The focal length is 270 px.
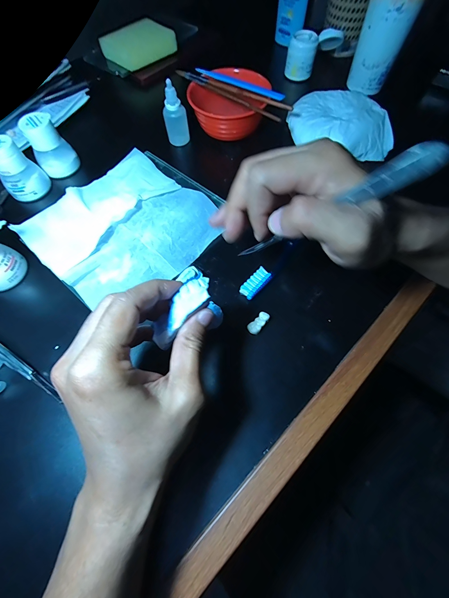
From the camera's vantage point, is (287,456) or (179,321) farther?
(287,456)

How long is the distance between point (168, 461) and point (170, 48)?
0.613 meters

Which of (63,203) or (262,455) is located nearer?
(262,455)

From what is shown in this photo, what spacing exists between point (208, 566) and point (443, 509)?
246 mm

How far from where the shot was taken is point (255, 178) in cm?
16.7

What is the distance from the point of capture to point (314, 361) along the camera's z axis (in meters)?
0.253

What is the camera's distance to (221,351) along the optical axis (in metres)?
0.260

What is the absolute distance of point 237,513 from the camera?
8.00 inches

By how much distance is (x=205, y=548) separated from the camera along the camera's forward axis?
19.4 centimetres

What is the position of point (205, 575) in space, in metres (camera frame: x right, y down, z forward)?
(-0.013, 0.195, 0.187)

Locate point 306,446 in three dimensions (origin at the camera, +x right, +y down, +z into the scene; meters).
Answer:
(0.068, 0.122, 0.220)

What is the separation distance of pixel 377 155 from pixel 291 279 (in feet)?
0.737

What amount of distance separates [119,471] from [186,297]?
0.109m

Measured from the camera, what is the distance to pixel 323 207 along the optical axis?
0.506ft

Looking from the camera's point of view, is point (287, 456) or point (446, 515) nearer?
point (287, 456)

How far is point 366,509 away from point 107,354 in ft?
1.359

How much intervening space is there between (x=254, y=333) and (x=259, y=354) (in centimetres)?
2.0

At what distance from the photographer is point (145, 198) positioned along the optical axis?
311mm

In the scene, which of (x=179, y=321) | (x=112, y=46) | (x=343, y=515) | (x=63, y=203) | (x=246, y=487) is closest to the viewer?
(x=179, y=321)

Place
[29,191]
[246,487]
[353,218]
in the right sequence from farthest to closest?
[29,191]
[246,487]
[353,218]

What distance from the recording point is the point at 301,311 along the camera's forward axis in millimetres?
274

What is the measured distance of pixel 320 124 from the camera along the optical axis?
1.111 ft

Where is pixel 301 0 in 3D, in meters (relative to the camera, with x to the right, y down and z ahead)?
(0.125, -0.488, 0.434)
